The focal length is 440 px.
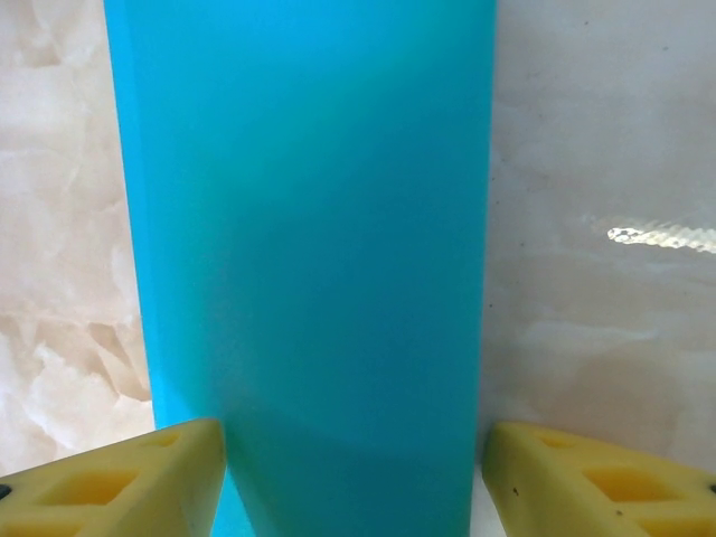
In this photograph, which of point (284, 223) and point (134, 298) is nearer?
point (284, 223)

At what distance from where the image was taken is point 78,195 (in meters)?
0.103

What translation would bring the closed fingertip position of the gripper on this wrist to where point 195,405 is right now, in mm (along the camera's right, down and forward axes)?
(-36, -6, 3)

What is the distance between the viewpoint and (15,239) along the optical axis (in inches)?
4.41

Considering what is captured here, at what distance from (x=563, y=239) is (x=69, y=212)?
0.109m

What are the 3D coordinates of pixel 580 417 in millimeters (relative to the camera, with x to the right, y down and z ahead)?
(41, 27, 81)

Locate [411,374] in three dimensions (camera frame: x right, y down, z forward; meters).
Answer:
(0.010, 0.019, 0.083)

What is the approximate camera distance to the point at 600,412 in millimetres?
80

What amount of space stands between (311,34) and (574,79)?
0.044 metres

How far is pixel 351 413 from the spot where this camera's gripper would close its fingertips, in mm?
10

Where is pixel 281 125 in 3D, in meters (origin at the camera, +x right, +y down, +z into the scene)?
(-0.014, -0.026, 0.078)

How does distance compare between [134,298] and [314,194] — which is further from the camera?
[134,298]

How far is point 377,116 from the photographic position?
74 millimetres

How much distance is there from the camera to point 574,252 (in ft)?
0.248

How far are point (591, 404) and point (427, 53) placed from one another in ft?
0.224

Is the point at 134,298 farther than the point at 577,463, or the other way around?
the point at 134,298

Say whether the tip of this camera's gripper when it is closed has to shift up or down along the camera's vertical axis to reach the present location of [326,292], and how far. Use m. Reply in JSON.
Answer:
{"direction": "up", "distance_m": 0.032}

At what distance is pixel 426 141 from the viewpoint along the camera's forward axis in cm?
7.4

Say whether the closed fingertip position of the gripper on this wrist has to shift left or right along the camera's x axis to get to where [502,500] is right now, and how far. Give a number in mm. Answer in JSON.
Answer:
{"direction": "right", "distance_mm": 29}

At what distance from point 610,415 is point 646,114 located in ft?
0.172

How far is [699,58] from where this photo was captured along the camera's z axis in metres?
0.065

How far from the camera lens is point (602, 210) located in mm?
73

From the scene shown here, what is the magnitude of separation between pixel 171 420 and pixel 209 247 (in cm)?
4.3

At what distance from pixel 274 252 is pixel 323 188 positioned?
0.051 feet

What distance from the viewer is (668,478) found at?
0.065 metres
